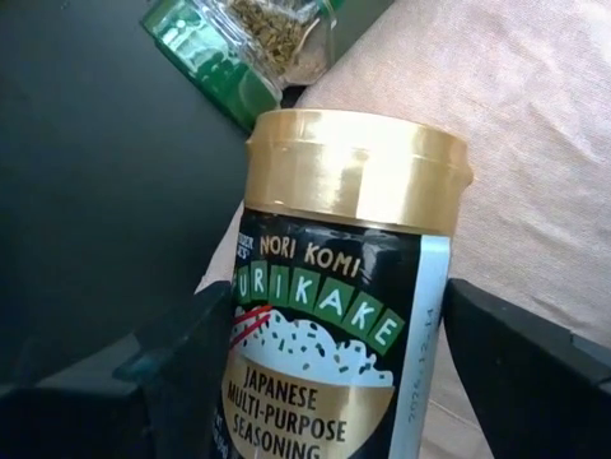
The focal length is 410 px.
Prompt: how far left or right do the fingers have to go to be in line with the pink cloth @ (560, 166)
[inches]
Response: From here, 2.8 inches right.

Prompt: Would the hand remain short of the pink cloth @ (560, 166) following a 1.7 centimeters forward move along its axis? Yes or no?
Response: yes

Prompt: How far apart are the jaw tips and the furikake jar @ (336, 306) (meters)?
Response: About 0.030 meters straight-line.

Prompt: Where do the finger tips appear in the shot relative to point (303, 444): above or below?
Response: The finger tips appear above point (303, 444) in the shot.

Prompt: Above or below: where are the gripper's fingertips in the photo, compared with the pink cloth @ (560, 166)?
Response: The gripper's fingertips appear below the pink cloth @ (560, 166) in the photo.

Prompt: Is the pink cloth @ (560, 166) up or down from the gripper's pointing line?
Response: Move the gripper up.

